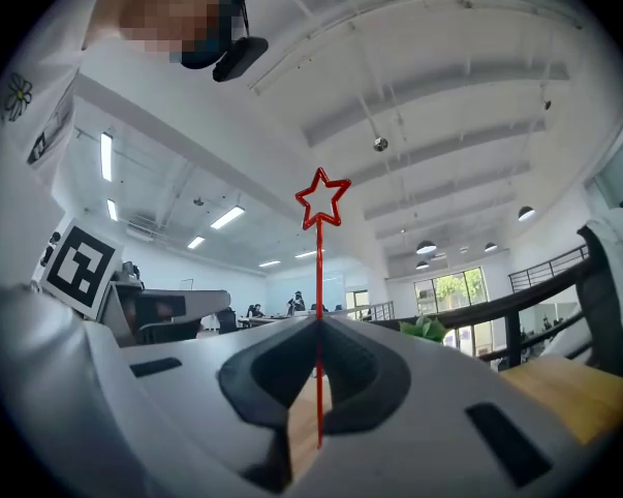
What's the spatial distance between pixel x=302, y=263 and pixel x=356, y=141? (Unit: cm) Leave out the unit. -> 493
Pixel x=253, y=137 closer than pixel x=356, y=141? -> Yes.
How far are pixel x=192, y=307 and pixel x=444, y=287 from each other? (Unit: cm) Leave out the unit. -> 739
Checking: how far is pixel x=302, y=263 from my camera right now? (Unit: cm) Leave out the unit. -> 641
